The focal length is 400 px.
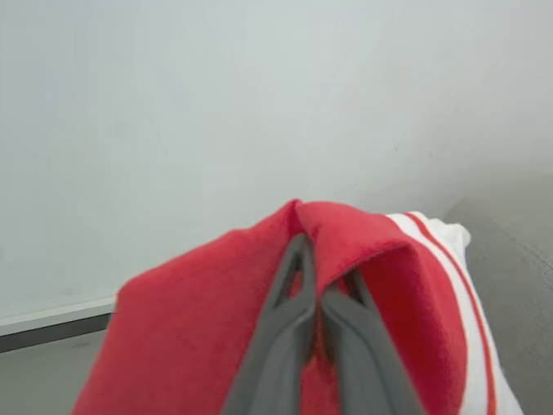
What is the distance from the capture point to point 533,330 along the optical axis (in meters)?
0.427

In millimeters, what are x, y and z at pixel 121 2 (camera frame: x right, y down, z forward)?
(-184, -243, 486)

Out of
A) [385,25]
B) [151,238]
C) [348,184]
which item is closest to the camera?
[385,25]

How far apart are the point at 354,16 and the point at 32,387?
2.478ft

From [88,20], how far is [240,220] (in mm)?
370

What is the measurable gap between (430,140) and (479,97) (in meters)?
0.122

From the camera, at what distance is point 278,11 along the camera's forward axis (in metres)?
0.548

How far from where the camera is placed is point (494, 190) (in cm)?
55.1

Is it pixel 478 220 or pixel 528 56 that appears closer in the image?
pixel 478 220

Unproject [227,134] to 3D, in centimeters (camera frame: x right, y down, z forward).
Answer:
(-7.4, -11.2, 62.0)

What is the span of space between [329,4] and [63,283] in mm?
595

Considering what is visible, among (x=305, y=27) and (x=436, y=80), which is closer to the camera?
(x=305, y=27)

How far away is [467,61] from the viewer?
2.262 ft

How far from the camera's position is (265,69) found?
584 millimetres

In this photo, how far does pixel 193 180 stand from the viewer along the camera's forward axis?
644 mm

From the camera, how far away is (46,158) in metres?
0.553

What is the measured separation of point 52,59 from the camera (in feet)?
1.624

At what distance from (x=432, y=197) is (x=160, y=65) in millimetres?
610

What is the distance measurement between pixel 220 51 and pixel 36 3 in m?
0.213

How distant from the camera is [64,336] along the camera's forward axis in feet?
2.324

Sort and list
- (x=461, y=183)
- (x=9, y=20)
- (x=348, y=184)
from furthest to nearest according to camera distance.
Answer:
(x=461, y=183)
(x=348, y=184)
(x=9, y=20)

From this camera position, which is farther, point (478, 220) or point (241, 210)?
point (241, 210)

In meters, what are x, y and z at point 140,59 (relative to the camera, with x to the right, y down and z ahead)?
(-0.173, -0.191, 0.526)
